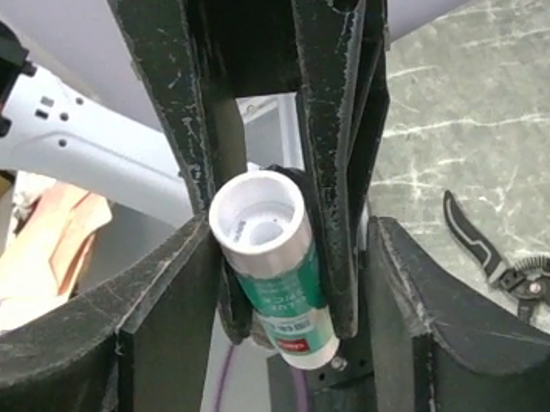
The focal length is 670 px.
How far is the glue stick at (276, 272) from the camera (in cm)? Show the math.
Real size ≈ 1.8 cm
Opposite edges: (243, 289), (315, 253)
Size in the image = √((315 - 243)² + (289 - 253)²) = 80 px
Distance from the camera = focal length · real size / size in the image = 670 · 1.8 / 80 = 15.1 cm
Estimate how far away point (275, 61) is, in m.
0.190
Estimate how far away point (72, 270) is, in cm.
79.1
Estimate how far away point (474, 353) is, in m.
0.069
